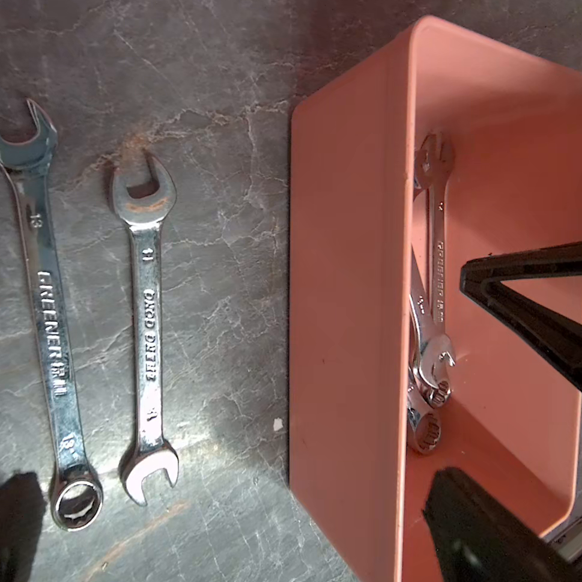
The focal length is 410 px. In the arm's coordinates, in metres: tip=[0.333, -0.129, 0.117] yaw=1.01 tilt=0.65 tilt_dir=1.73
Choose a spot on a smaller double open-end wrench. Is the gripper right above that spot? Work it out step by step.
Smaller double open-end wrench: pixel (142, 214)
Spot straight below the gripper: (123, 364)
Error right in the picture ≈ 0.007 m
Error up in the picture ≈ 0.064 m
Picture right, in the arm's axes = (cos(yaw), sin(yaw)) = (cos(1.01), sin(1.01)) = (0.532, 0.847)
Picture up, in the arm's axes = (-sin(yaw), cos(yaw)) = (-0.847, 0.532)
Move = error right × picture right + error up × picture up = 0.007 × (0.532, 0.847) + 0.064 × (-0.847, 0.532) = (-0.050, 0.040) m
Goal = tip + move = (0.333, -0.129) + (-0.050, 0.040) = (0.283, -0.089) m
Length of the move = √((-0.050)² + 0.040²) = 0.064 m
Lined up (within 0.02 m)? 0.064 ≥ 0.02, so no
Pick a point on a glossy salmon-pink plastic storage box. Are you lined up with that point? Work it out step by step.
Glossy salmon-pink plastic storage box: pixel (522, 115)
Spot straight below the gripper: (123, 364)
Error right in the picture ≈ 0.225 m
Error up in the picture ≈ 0.123 m
Picture right, in the arm's axes = (cos(yaw), sin(yaw)) = (cos(1.01), sin(1.01)) = (0.532, 0.847)
Picture up, in the arm's axes = (-sin(yaw), cos(yaw)) = (-0.847, 0.532)
Move = error right × picture right + error up × picture up = 0.225 × (0.532, 0.847) + 0.123 × (-0.847, 0.532) = (0.016, 0.256) m
Goal = tip + move = (0.333, -0.129) + (0.016, 0.256) = (0.349, 0.127) m
Length of the move = √(0.016² + 0.256²) = 0.256 m
Lined up (within 0.02 m)? 0.256 ≥ 0.02, so no
